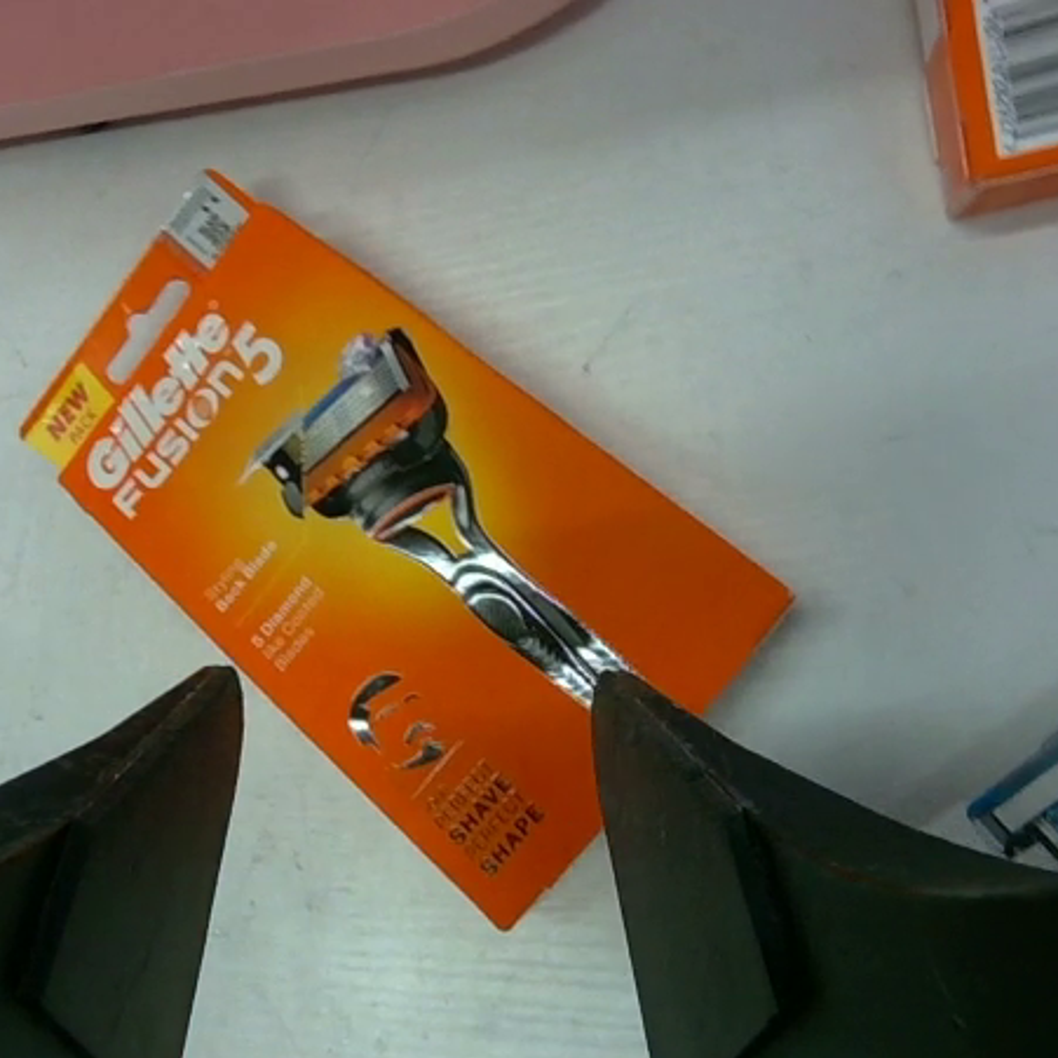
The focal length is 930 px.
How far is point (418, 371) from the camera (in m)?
0.229
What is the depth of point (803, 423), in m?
0.219
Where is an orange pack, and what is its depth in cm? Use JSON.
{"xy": [404, 545], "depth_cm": 22.4}
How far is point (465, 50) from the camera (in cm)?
24.6
